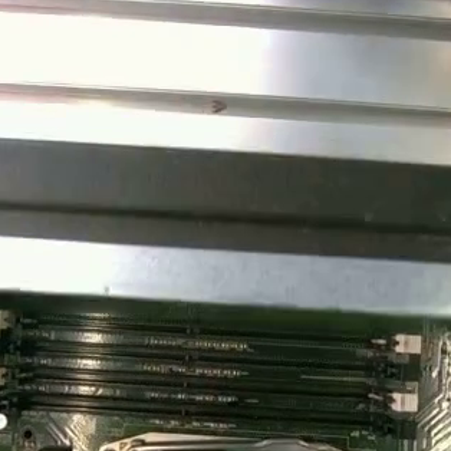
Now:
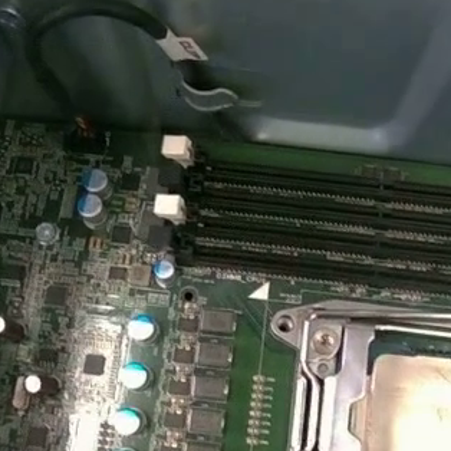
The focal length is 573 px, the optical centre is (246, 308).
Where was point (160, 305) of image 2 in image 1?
[4, 443]
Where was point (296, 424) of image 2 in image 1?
out of view
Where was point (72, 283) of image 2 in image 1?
out of view
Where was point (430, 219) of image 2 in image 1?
[234, 355]
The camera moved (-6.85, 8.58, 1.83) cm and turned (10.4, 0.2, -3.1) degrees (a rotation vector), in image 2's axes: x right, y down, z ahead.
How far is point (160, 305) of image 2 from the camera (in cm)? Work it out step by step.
In image 1: (4, 443)
Lens distortion: small
With the camera's turn undone = (4, 443) rotated by (-10.4, -0.2, 3.1) degrees = (-23, 545)
Disparity in y = 545 - 305 = 240 px
Pixels from centre = 545 - 308 = 237 px
Depth = (focal length * move down - pixels from centre * move ahead) / disparity = (573 * 8.58 - 237 * 1.83) / 240 = (4916.34 - 433.71) / 240 = 4482.63 / 240 = 18.7 cm
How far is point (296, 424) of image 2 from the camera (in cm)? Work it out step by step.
In image 1: out of view, so can't triangulate
Estimated depth ≈ 17.4 cm
